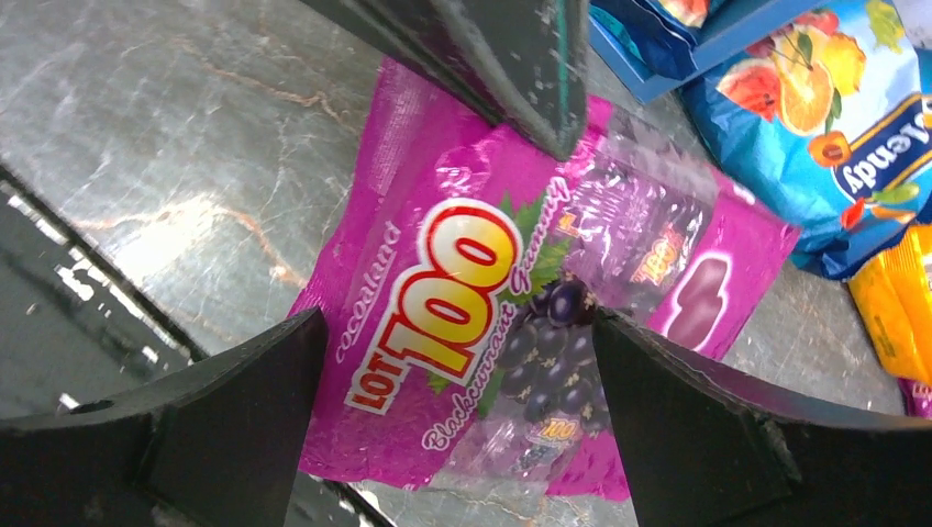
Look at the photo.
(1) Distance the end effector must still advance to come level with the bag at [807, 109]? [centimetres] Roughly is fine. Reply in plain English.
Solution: Something like 16cm.
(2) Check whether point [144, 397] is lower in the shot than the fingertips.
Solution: Yes.
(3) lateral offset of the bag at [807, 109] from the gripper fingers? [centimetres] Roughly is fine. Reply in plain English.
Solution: 20cm right.
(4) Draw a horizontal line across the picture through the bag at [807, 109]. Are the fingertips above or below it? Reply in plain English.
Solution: The fingertips appear below the bag at [807, 109] in the picture.
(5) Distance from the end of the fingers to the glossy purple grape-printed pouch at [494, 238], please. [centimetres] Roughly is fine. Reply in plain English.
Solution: 4cm, roughly.
